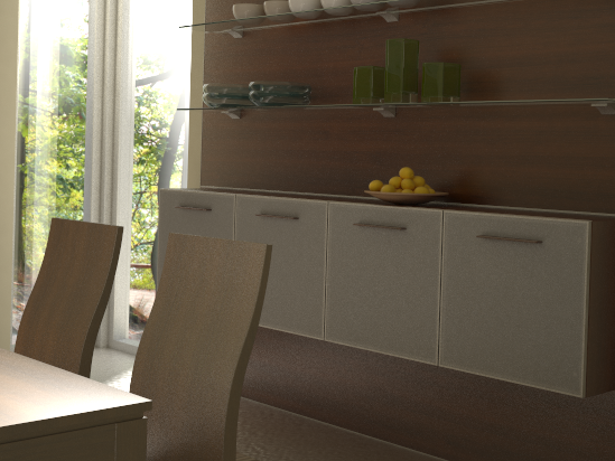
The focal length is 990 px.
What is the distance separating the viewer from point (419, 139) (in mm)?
4101

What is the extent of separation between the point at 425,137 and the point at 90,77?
280cm

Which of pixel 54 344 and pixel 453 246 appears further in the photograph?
pixel 453 246

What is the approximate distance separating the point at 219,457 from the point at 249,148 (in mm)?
2956

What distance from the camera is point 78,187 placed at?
20.2ft

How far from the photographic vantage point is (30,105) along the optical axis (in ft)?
19.4

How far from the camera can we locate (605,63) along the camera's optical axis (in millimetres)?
3424

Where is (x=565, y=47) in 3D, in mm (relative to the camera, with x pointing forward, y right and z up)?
(3547, 941, 669)

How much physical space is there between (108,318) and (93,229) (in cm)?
370

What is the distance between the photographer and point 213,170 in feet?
17.0

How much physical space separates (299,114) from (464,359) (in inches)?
64.7

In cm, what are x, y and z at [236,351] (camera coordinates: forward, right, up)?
(216, -15, -26)

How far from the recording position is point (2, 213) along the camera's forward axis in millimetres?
5731

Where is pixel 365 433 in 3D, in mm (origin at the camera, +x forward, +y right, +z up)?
(4392, 258, -888)

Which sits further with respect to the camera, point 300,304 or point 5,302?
point 5,302

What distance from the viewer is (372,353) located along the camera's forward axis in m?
4.35

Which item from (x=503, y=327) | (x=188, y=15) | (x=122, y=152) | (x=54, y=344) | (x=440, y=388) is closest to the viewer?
(x=54, y=344)

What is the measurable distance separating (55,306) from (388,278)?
4.74 ft

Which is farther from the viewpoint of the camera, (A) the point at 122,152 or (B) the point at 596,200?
(A) the point at 122,152

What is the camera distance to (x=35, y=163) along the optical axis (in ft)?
19.5

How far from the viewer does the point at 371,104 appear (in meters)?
3.95

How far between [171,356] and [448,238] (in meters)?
1.51

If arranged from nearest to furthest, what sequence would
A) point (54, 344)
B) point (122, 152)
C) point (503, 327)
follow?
point (54, 344) < point (503, 327) < point (122, 152)
